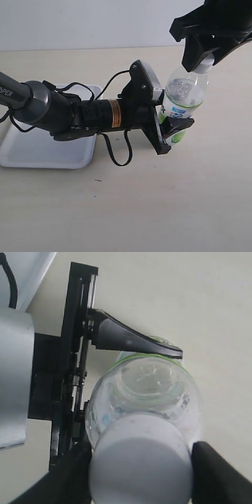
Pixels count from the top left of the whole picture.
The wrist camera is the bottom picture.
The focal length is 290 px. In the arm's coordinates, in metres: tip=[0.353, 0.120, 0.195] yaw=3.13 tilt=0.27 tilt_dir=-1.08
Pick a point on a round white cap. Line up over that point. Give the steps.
Round white cap: pixel (142, 475)
Spot straight below the gripper: (142, 464)
Gap right in the picture ≈ 0.001 m
Gap up in the picture ≈ 0.003 m
Picture right, in the arm's axes = (cos(yaw), sin(yaw)) = (cos(3.13), sin(3.13)) = (-1.000, 0.012)
Picture up, in the arm's axes = (-sin(yaw), cos(yaw)) = (-0.012, -1.000)
Move = gap right × picture right + gap up × picture up = 0.001 × (-1.000, 0.012) + 0.003 × (-0.012, -1.000) = (-0.001, -0.003) m
Goal = tip + move = (0.353, 0.120) + (-0.001, -0.003) = (0.352, 0.117) m
Length of the move = √((-0.001)² + (-0.003)²) = 0.003 m
Already lined up (within 0.02 m)? 0.003 < 0.02, so yes
